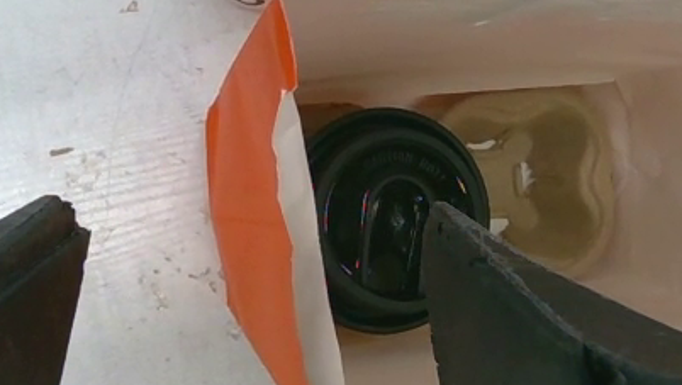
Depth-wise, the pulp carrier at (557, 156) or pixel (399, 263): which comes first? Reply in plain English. The pulp carrier at (557, 156) and pixel (399, 263) differ in depth, and the closer of them is pixel (399, 263).
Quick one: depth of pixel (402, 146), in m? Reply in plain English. Looking through the camera, pixel (402, 146) is about 0.287 m away.
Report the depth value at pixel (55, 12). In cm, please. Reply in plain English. The distance from the camera to pixel (55, 12) is 39.9 cm.
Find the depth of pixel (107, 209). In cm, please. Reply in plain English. From the lens, pixel (107, 209) is about 39.7 cm away.
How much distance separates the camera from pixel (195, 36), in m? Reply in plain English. From where the picture was taken, pixel (195, 36) is about 0.418 m away.
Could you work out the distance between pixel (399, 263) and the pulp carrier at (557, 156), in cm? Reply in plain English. Straight-line distance, pixel (399, 263) to the pulp carrier at (557, 156): 17.9 cm.
